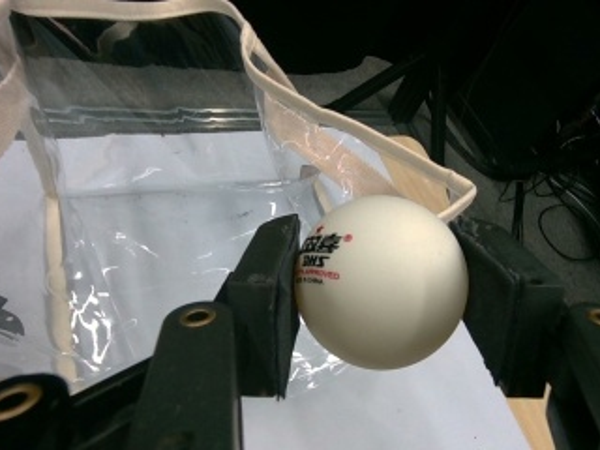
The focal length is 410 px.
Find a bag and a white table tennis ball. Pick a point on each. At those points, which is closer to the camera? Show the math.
Bag: pixel (139, 141), depth ≈ 40.1 cm
White table tennis ball: pixel (381, 282), depth ≈ 8.0 cm
Depths: 8.0 < 40.1
Closer: white table tennis ball
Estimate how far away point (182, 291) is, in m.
0.337
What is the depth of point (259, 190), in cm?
41.9
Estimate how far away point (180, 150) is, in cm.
41.2
